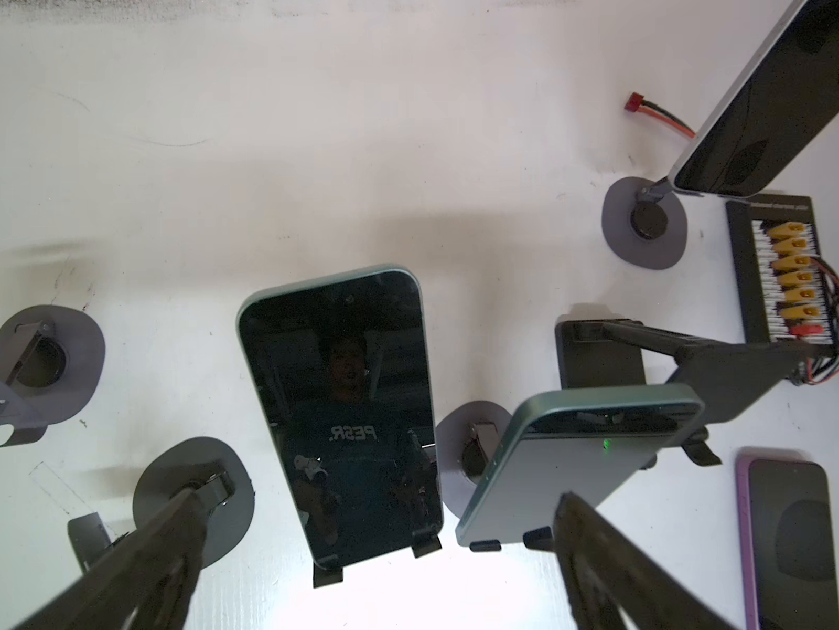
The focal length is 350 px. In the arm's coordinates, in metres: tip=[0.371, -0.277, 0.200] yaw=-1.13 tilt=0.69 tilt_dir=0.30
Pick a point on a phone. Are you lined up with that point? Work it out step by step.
Phone: at (341, 415)
Spot straight below the gripper: (359, 466)
Gap right in the picture ≈ -0.009 m
Gap up in the picture ≈ 0.023 m
Picture right, in the arm's axes = (cos(yaw), sin(yaw)) = (cos(-1.13), sin(-1.13)) = (0.427, -0.904)
Picture up, in the arm's axes = (-sin(yaw), cos(yaw)) = (0.904, 0.427)
Move = gap right × picture right + gap up × picture up = -0.009 × (0.427, -0.904) + 0.023 × (0.904, 0.427) = (0.017, 0.018) m
New position = tip + move = (0.371, -0.277) + (0.017, 0.018) = (0.388, -0.259) m
Distance to move = √(0.017² + 0.018²) = 0.025 m
Lined up (within 0.02 m)? 0.025 ≥ 0.02, so no
